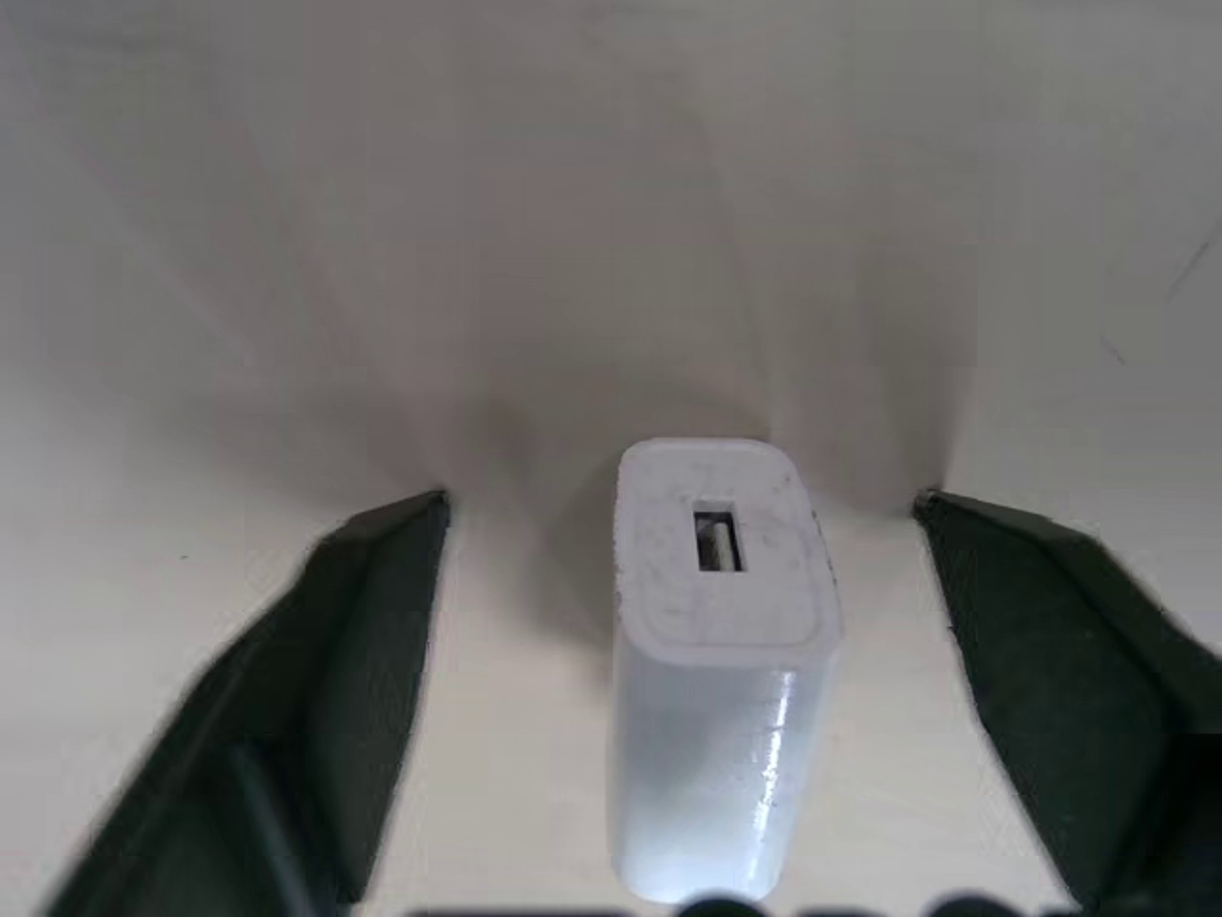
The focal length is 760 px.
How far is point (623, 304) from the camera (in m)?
0.085
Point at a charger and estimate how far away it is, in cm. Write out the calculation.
Pixel: (724, 660)
Edge pixels: (614, 669), (830, 673)
Apparent size = √((830 - 614)² + (673 - 669)²) = 216 px
True size ≈ 2.2 cm
Depth = focal length · true size / apparent size = 760 · 2.2 / 216 = 7.7 cm
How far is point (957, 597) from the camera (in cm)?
9.1
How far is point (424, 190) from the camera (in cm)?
7.7
